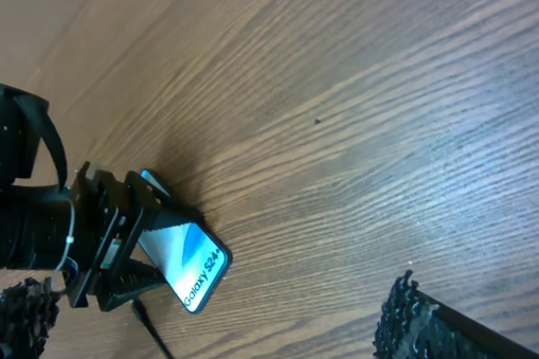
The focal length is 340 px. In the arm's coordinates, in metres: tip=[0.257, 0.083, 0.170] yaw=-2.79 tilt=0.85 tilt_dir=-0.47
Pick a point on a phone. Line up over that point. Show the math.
Phone: pixel (190, 255)
Going straight down, the gripper lands at: (384, 258)
Error right in the image: about -0.177 m
Error up in the image: about -0.005 m
Image right, in the arm's axes = (cos(yaw), sin(yaw)) = (cos(-2.79), sin(-2.79)) = (-0.939, -0.344)
Image up, in the arm's axes = (-sin(yaw), cos(yaw)) = (0.344, -0.939)
Move = error right * image right + error up * image up = -0.177 * (-0.939, -0.344) + (-0.005) * (0.344, -0.939) = (0.164, 0.066) m
Goal = tip + move = (0.257, 0.083) + (0.164, 0.066) = (0.421, 0.149) m
Distance to move = sqrt(0.164^2 + 0.066^2) = 0.177 m
Lined up to begin with (within 0.02 m)? 0.177 >= 0.02, so no
